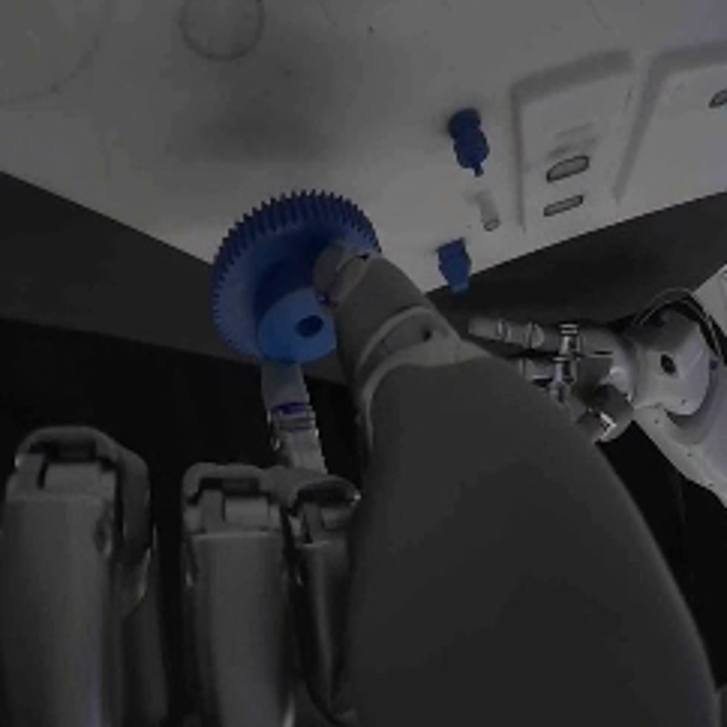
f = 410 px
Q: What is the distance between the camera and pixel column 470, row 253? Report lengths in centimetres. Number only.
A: 28.0
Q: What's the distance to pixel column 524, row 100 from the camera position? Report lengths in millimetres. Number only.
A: 146
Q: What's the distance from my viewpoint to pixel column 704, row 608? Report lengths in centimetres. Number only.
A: 94.1
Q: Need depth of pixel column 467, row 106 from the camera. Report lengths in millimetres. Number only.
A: 152
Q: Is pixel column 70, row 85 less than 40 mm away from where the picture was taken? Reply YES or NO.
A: NO
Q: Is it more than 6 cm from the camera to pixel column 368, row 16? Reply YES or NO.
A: YES
